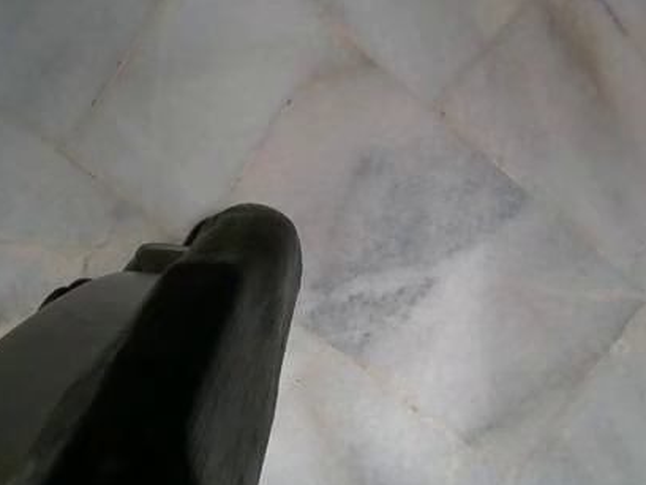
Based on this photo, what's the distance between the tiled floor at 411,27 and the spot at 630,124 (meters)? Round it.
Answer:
0.26 m
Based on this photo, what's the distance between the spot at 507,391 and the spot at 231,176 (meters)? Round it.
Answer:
0.36 m
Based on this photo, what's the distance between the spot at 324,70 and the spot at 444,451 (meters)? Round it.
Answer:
0.40 m
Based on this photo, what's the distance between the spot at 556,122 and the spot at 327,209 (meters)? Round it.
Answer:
0.25 m
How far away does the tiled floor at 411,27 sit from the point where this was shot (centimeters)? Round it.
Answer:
61 cm
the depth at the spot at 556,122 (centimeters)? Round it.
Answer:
63 cm
